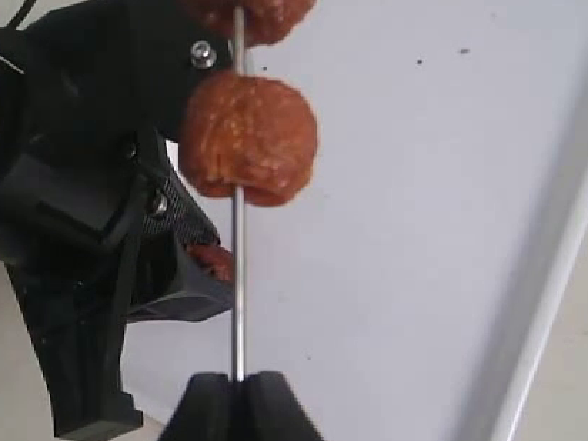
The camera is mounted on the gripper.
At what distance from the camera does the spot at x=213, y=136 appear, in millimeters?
110 millimeters, roughly.
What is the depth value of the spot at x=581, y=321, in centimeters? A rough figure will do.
It's 27 centimeters away.
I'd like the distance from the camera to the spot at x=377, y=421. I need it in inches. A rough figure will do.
Estimated at 11 inches.
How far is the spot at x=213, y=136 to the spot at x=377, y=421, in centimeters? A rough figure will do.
Somewhere around 20 centimeters.
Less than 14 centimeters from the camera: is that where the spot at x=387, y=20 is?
no
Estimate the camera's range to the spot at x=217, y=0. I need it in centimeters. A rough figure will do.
Maybe 12 centimeters.
